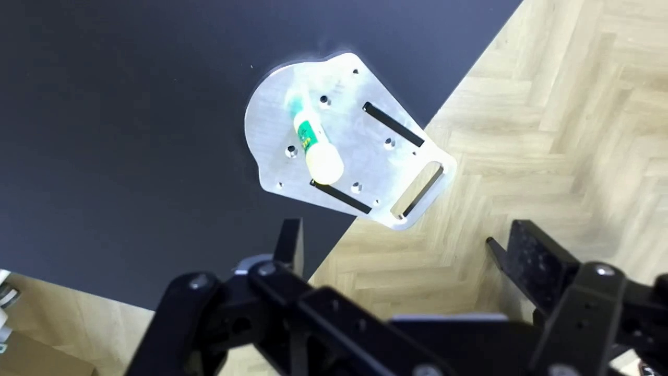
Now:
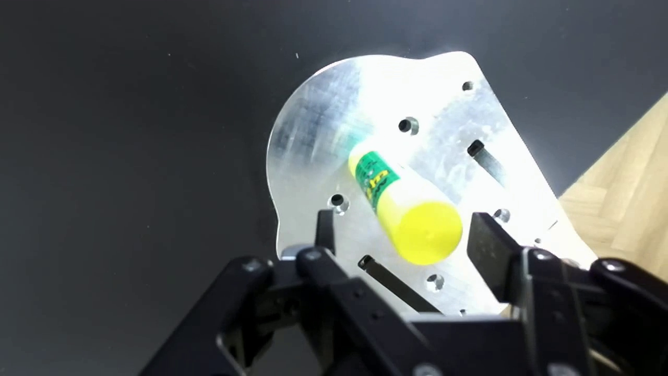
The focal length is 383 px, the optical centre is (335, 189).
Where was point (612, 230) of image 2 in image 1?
[537, 116]
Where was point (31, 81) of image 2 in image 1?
[96, 109]
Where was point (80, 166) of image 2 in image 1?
[134, 153]
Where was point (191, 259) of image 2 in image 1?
[210, 196]
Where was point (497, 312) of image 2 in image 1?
[398, 198]
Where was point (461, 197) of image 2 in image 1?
[364, 135]
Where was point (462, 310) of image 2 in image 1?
[377, 200]
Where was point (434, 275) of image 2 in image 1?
[357, 183]
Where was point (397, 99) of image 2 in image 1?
[315, 86]
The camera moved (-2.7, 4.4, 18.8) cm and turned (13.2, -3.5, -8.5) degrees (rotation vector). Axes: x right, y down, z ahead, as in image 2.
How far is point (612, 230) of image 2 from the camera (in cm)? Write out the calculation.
In image 1: (537, 116)
Lens distortion: small
With the camera's turn undone = (537, 116) rotated by (-13.2, 3.5, 8.5) degrees = (568, 237)
Parallax in x = 568 - 612 = -44 px
Pixels from centre = 568 - 335 = 233 px
Depth = (focal length × move right - pixels from centre × move ahead) / parallax = (383 × (-2.7) - 233 × 18.8) / (-44) = (-1034.1 - 4380.4) / (-44) = -5414.5 / (-44) = 123.1 cm
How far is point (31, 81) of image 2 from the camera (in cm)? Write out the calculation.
In image 1: (96, 109)
Lens distortion: small
With the camera's turn undone = (96, 109) rotated by (-13.2, 3.5, 8.5) degrees = (141, 169)
Parallax in x = 141 - 31 = 110 px
Pixels from centre = 141 - 335 = -194 px
Depth = (focal length × move right - pixels from centre × move ahead) / parallax = (383 × (-2.7) - (-194) × 18.8) / 110 = (-1034.1 - (-3647.2)) / 110 = 2613.1 / 110 = 23.8 cm
